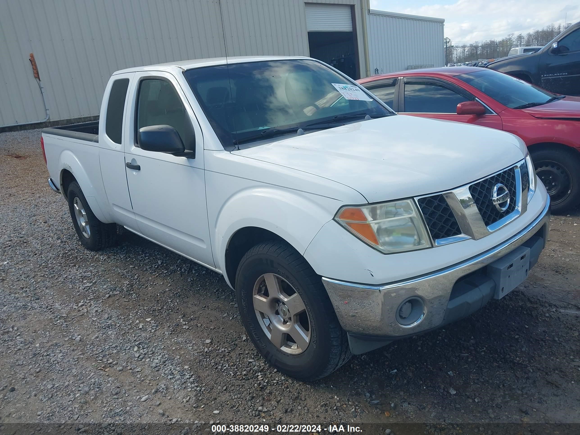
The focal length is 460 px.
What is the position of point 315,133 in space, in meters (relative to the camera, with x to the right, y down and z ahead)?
(0.17, -0.56, 3.05)

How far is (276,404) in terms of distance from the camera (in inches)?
99.3

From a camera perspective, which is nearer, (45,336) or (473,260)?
(473,260)

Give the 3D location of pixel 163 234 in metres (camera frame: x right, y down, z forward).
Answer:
(-0.99, 0.13, 3.57)

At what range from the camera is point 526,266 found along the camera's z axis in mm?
2537

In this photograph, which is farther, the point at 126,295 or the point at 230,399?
the point at 126,295

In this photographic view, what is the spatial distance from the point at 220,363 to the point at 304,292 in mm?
952

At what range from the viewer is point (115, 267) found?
464 cm

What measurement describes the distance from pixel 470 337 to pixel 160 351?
2.05 meters

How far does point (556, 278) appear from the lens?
11.7ft

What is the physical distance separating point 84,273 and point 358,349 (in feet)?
10.8

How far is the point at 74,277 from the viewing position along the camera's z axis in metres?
4.47

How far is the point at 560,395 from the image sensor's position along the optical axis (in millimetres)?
2359

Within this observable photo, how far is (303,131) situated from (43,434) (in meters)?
2.35

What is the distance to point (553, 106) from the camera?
4973 millimetres

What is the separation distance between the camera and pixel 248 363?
2.89m

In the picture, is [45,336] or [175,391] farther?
[45,336]

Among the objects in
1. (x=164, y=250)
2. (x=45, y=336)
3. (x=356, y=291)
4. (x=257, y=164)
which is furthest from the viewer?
(x=164, y=250)

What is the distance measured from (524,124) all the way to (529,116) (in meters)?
0.10

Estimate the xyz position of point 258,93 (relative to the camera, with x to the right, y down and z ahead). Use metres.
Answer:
(-0.23, -0.90, 3.30)

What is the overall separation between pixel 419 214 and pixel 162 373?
73.8 inches

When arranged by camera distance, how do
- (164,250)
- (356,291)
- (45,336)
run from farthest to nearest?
(164,250), (45,336), (356,291)

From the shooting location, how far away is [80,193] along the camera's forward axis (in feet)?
15.8
